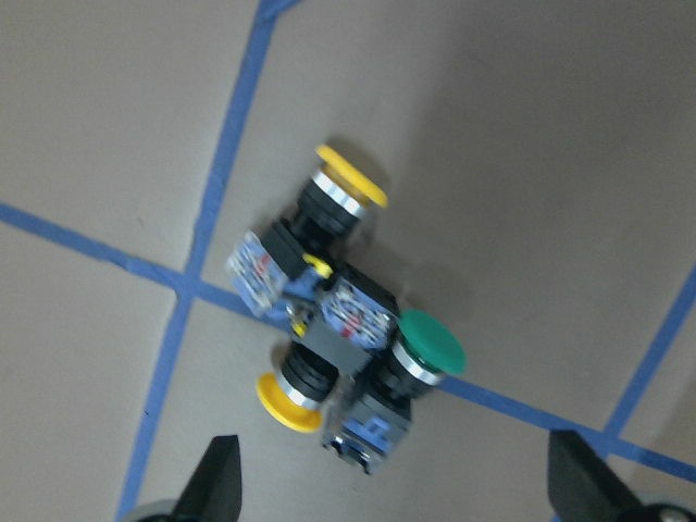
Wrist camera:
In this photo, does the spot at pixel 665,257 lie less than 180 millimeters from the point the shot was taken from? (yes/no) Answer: No.
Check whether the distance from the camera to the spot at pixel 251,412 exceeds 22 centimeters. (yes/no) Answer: Yes.
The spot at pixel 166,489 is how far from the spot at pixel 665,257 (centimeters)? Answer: Straight line: 30.5 centimeters.
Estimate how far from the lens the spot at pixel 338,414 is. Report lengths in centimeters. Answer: Roughly 25.9 centimeters.
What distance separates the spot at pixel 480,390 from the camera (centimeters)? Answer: Roughly 27.7 centimeters.
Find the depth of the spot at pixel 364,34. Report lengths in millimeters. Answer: I'd estimate 230 millimeters.
